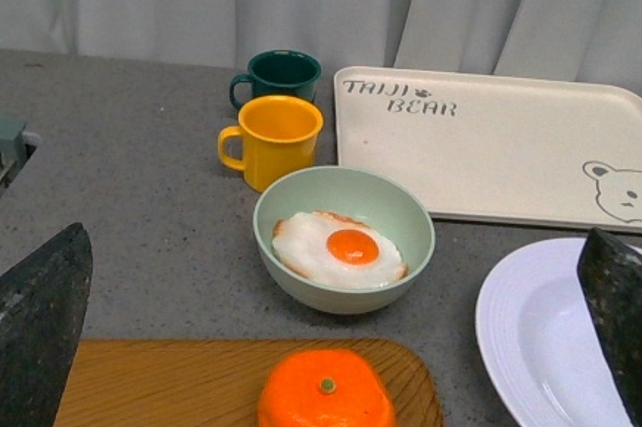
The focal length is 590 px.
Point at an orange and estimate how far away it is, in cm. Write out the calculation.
Location: (326, 405)
Edge pixels: (258, 415), (395, 415)
Size in the image = 395 - 258 = 137 px
True size ≈ 7.2 cm
Depth = focal length · true size / size in the image = 590 · 7.2 / 137 = 31.0 cm
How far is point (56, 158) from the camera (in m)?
0.586
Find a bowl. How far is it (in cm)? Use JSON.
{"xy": [358, 195], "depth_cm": 49.1}
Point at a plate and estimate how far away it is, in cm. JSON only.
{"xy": [538, 342], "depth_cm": 40.9}
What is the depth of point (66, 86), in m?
0.706
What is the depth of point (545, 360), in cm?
40.1
